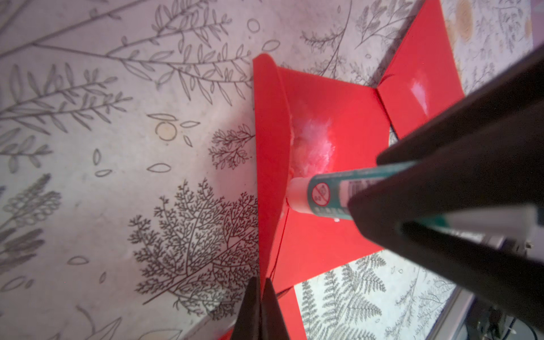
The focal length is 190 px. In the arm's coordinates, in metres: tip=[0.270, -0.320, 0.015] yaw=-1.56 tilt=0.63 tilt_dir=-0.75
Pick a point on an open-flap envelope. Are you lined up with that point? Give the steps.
Open-flap envelope: at (322, 119)
Going straight down, the gripper lands at: (262, 280)
Offset right in the picture ~ 0.036 m
Offset up in the picture ~ 0.080 m
Picture right, in the arm's axes = (cos(yaw), sin(yaw)) = (cos(-1.56), sin(-1.56)) = (0.011, -1.000)
Picture up, in the arm's axes = (-sin(yaw), cos(yaw)) = (1.000, 0.011)
Move = offset right * picture right + offset up * picture up = 0.036 * (0.011, -1.000) + 0.080 * (1.000, 0.011) = (0.080, -0.035) m
Target = tip + move = (0.270, -0.320) + (0.080, -0.035) = (0.350, -0.355) m
Distance to move = sqrt(0.080**2 + (-0.035)**2) = 0.087 m
Lined up (within 0.02 m)? 0.087 >= 0.02, so no
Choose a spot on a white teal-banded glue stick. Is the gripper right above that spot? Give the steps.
White teal-banded glue stick: at (320, 195)
Going straight down, the gripper lands at: (262, 280)
Offset right in the picture ~ 0.011 m
Offset up in the picture ~ 0.044 m
Picture right, in the arm's axes = (cos(yaw), sin(yaw)) = (cos(-1.56), sin(-1.56)) = (0.011, -1.000)
Picture up, in the arm's axes = (-sin(yaw), cos(yaw)) = (1.000, 0.011)
Move = offset right * picture right + offset up * picture up = 0.011 * (0.011, -1.000) + 0.044 * (1.000, 0.011) = (0.044, -0.011) m
Target = tip + move = (0.270, -0.320) + (0.044, -0.011) = (0.314, -0.331) m
Distance to move = sqrt(0.044**2 + (-0.011)**2) = 0.045 m
Lined up (within 0.02 m)? 0.045 >= 0.02, so no
